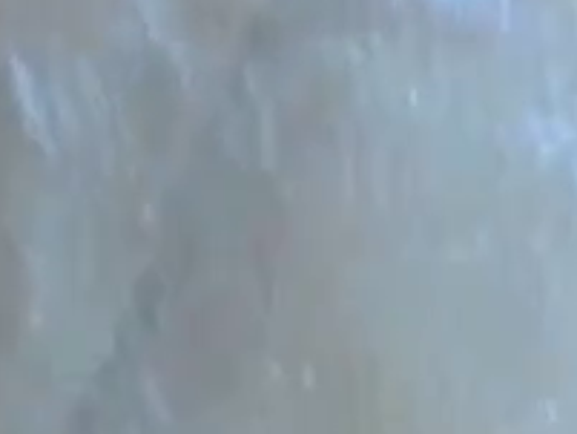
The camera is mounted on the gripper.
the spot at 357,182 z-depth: 10.3 in
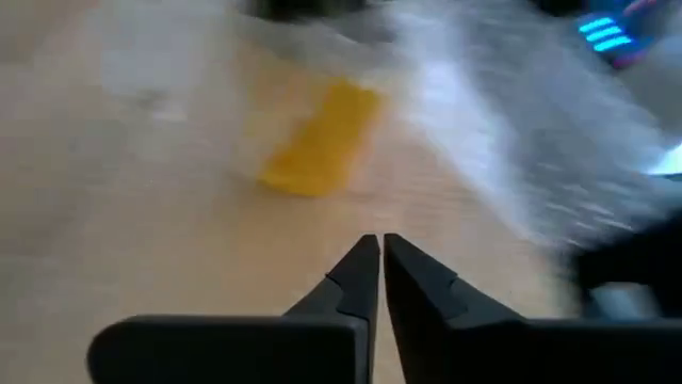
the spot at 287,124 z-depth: 10.5 in
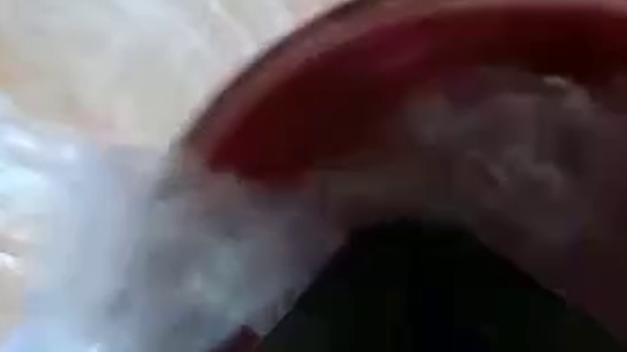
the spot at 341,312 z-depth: 2.8 in
